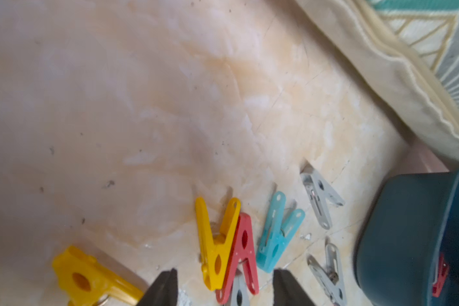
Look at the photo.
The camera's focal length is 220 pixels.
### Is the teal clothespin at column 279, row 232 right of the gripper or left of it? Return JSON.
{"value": "right"}

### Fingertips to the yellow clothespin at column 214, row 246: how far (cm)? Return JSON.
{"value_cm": 4.3}

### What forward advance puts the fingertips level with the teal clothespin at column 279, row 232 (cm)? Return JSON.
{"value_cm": 6.7}

